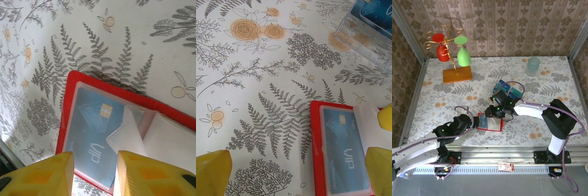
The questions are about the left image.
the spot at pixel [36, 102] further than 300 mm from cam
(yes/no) No
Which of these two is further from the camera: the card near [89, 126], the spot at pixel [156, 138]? card near [89, 126]
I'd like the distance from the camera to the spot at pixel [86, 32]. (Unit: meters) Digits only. 0.141
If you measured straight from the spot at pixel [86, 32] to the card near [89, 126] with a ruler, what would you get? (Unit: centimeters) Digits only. 8.3
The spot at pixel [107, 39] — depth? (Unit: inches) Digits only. 5.1
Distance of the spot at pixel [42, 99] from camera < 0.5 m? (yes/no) Yes
